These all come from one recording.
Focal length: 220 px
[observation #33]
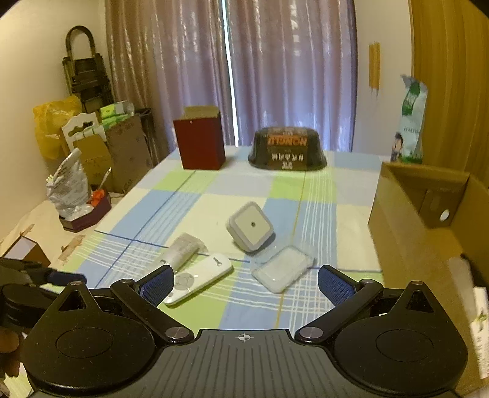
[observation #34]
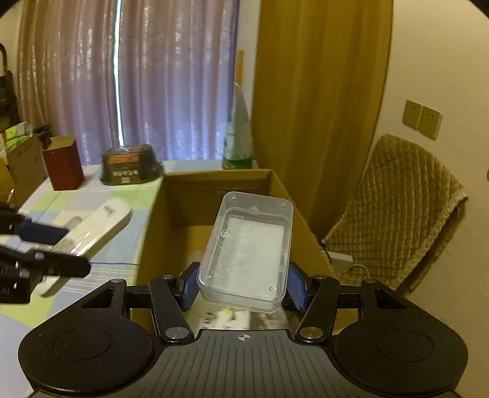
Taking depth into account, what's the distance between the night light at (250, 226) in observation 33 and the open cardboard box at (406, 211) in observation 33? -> About 22.5 centimeters
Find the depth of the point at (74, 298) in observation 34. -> About 30.2 centimeters
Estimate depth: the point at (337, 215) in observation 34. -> About 100.9 centimeters
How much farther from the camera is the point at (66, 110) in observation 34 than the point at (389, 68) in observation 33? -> 59.2 centimeters
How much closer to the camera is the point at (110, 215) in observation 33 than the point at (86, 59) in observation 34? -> 56.8 centimeters
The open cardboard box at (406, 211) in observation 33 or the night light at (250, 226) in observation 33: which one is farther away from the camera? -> The night light
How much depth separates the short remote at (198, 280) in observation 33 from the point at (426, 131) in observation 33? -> About 22.1 centimeters
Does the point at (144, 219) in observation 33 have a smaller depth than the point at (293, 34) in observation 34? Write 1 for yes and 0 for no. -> 1
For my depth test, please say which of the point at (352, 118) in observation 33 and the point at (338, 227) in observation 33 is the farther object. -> The point at (352, 118) in observation 33
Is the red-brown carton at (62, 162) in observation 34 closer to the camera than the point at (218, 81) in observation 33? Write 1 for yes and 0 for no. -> 1
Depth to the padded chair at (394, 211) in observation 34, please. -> About 60.7 centimeters
